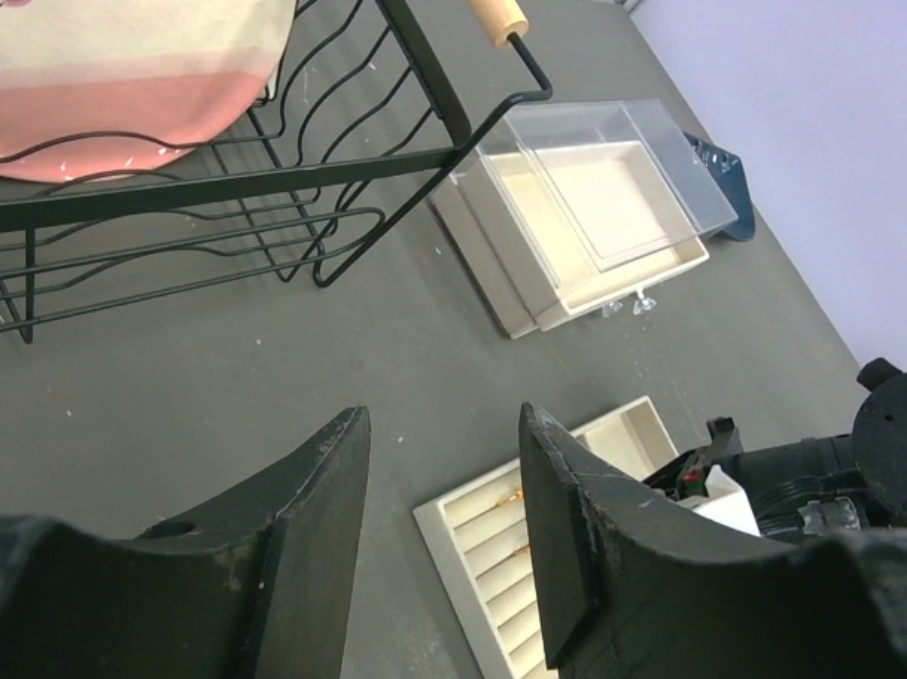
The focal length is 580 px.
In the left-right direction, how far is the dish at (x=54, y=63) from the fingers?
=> I'd say 7.4 in to the left.
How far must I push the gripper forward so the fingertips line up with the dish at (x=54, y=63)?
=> 7.9 in ahead.
